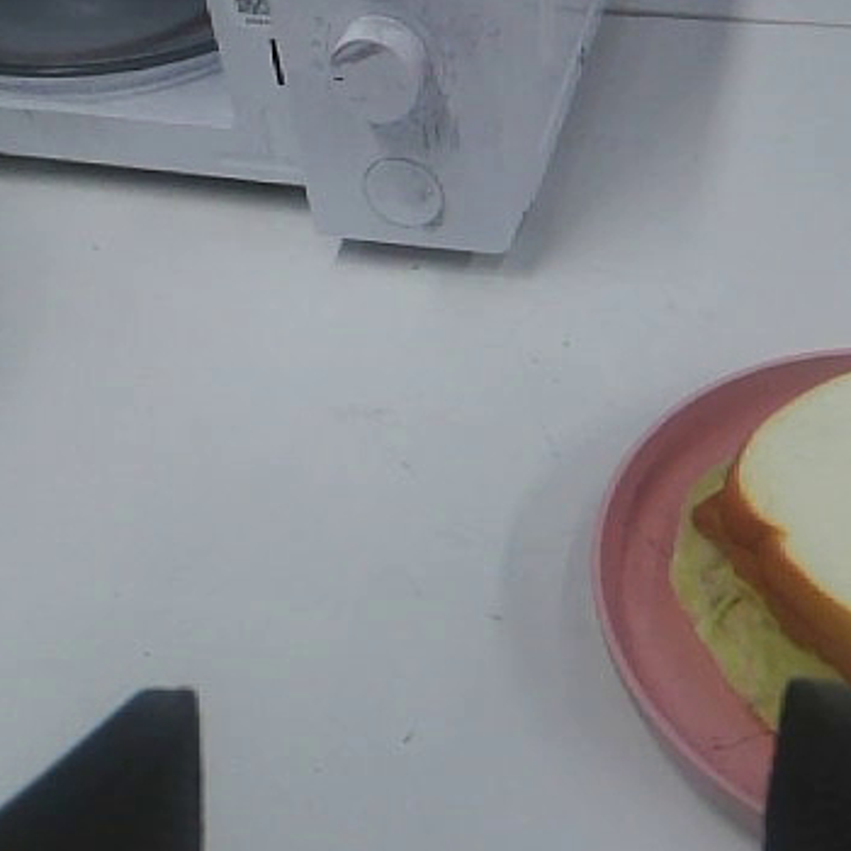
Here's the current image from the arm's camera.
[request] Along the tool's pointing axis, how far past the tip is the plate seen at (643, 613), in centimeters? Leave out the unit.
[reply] 26.7
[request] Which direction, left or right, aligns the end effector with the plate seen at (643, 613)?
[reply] right
